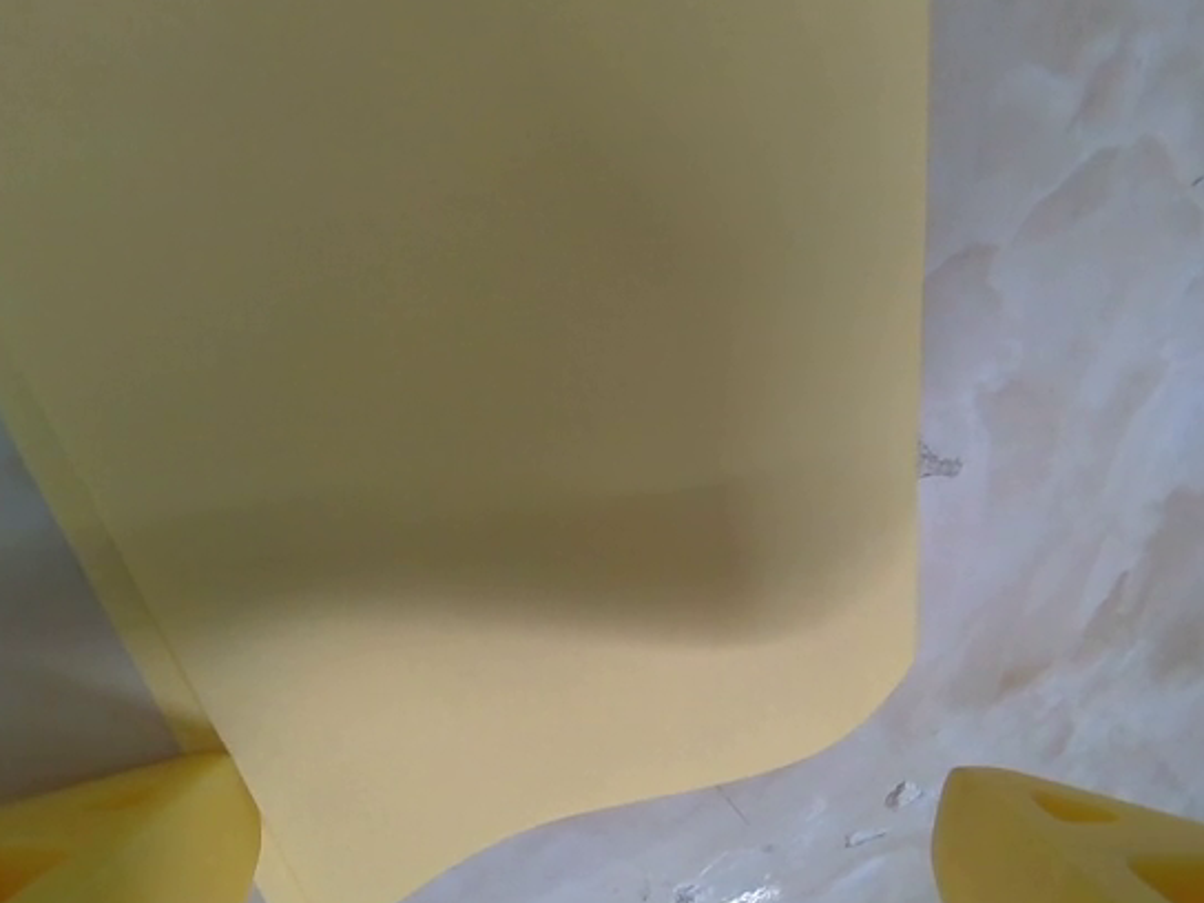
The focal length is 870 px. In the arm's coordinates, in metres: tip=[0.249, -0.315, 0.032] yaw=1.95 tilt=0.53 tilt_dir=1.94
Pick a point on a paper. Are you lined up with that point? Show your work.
Paper: at (476, 368)
Going straight down, the gripper lands at: (528, 707)
Gap right in the picture ≈ -0.004 m
Gap up in the picture ≈ 0.045 m
Picture right, in the arm's axes = (cos(yaw), sin(yaw)) = (cos(1.95), sin(1.95)) = (-0.370, 0.929)
Picture up, in the arm's axes = (-sin(yaw), cos(yaw)) = (-0.929, -0.370)
Move = gap right · picture right + gap up · picture up = -0.004 · (-0.370, 0.929) + 0.045 · (-0.929, -0.370) = (-0.040, -0.020) m
New position = tip + move = (0.249, -0.315) + (-0.040, -0.020) = (0.209, -0.335) m
Length of the move = √((-0.040)² + (-0.020)²) = 0.045 m
Lined up (within 0.02 m)? 0.045 ≥ 0.02, so no
